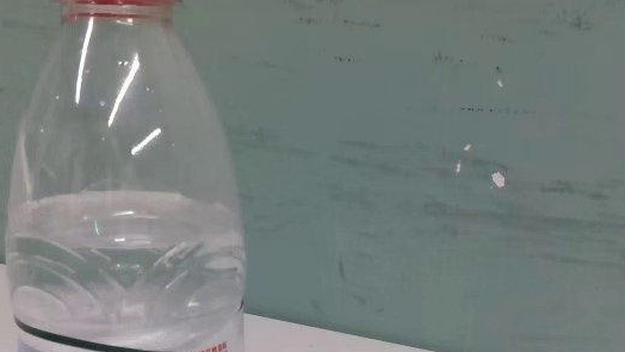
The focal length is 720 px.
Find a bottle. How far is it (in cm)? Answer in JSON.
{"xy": [128, 345], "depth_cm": 18.1}
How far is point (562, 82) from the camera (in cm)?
42.4
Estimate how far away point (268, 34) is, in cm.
49.7
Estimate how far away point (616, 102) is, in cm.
41.4
